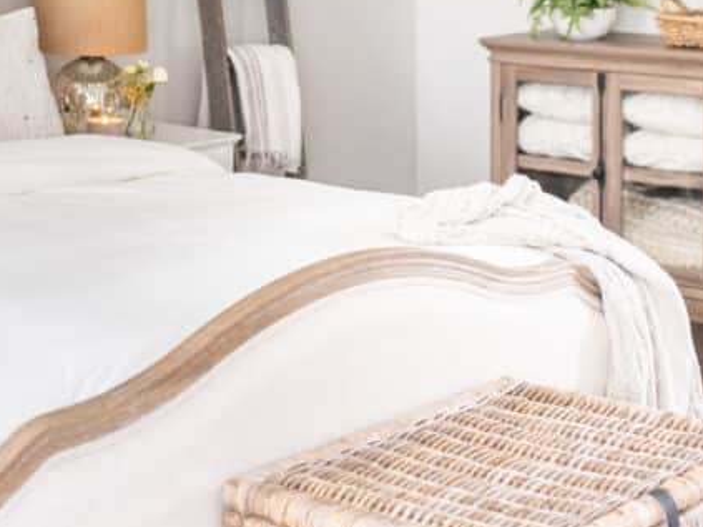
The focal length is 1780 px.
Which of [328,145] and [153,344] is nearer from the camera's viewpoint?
[153,344]

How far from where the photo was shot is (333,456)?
2495mm

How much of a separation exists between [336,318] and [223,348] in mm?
258

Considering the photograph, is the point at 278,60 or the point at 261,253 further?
the point at 278,60

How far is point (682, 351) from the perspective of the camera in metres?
3.29

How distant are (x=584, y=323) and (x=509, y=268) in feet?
0.83

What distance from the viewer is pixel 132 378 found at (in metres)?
2.27

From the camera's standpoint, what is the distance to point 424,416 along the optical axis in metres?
2.69

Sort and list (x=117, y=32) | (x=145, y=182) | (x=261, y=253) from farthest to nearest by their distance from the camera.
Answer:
(x=117, y=32), (x=145, y=182), (x=261, y=253)

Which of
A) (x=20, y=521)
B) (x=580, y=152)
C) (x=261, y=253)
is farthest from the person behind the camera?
(x=580, y=152)

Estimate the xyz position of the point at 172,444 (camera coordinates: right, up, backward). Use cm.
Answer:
(-23, -23, -231)

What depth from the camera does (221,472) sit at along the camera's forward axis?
2.40 meters

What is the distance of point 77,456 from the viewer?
216 centimetres

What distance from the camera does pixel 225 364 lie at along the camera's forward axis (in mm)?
2391

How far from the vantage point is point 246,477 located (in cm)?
239

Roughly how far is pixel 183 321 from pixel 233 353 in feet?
0.31

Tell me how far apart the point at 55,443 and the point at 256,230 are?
40.2 inches

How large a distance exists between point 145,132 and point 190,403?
7.65ft

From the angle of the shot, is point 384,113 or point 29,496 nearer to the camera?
point 29,496

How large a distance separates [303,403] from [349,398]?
0.38 feet

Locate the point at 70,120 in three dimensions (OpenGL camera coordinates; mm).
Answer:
(-698, 355, -4380)

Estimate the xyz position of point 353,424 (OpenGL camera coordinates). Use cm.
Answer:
(0, -24, -265)

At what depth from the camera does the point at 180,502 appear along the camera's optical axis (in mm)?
2328
